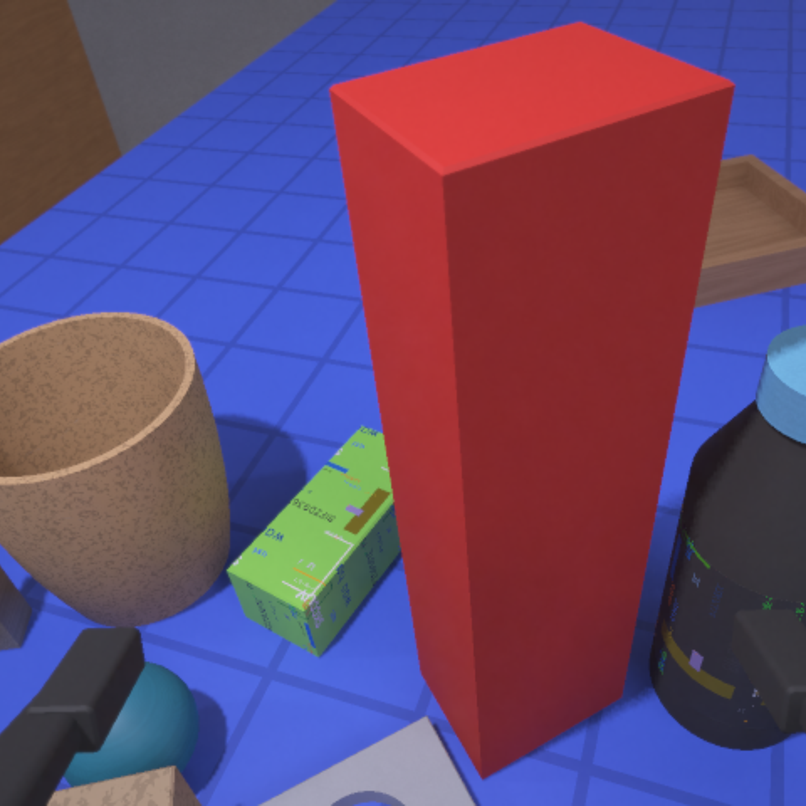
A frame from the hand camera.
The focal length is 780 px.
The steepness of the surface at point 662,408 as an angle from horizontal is 90°.
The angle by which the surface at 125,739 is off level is 38°.
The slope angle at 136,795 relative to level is 0°.
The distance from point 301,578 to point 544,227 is 18.6cm.
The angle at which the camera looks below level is 42°.
